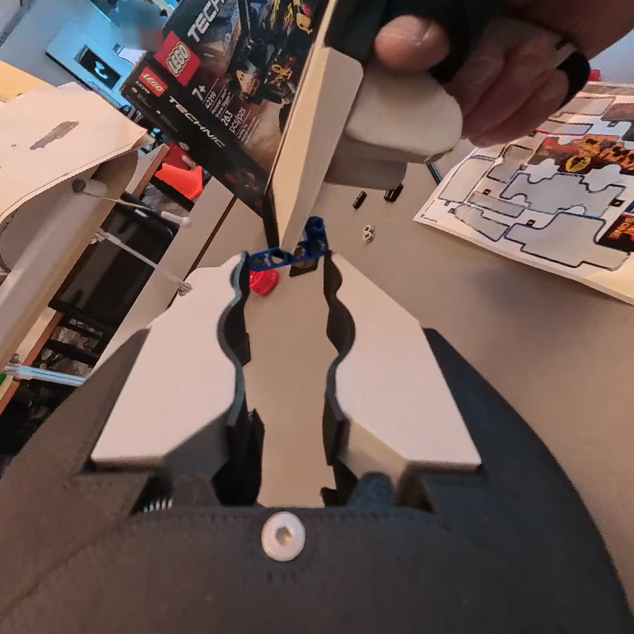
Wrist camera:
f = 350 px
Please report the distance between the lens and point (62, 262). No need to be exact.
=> Roughly 0.27 m.
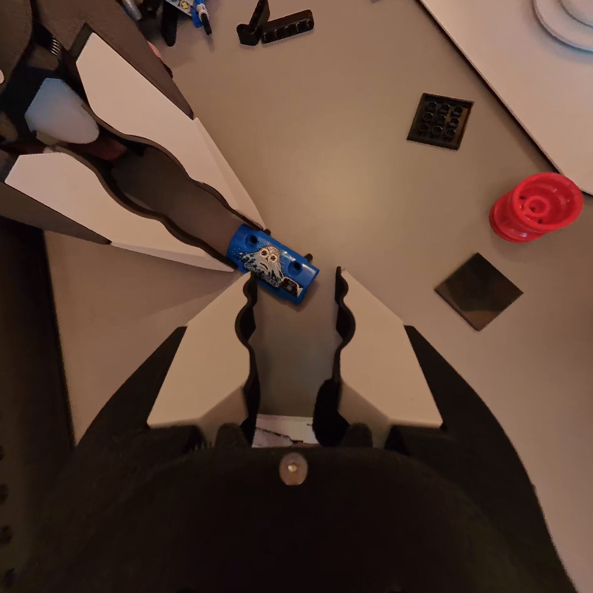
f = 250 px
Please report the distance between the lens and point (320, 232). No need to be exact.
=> Roughly 0.16 m.
